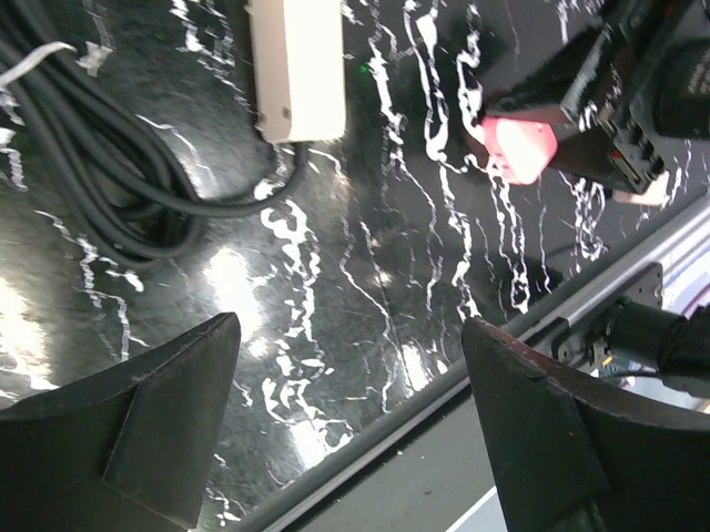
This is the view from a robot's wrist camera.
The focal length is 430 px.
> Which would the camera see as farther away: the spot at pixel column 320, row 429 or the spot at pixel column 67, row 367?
the spot at pixel column 320, row 429
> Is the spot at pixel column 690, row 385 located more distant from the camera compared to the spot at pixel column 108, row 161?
yes
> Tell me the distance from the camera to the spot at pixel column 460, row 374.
roughly 385 mm
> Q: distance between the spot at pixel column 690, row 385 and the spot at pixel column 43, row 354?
roughly 492 mm
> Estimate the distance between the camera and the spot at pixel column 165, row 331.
roughly 242 mm
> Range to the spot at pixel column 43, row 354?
roughly 214 mm
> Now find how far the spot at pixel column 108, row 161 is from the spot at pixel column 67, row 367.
roughly 110 mm
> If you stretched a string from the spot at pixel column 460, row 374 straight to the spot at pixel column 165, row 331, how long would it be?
roughly 253 mm
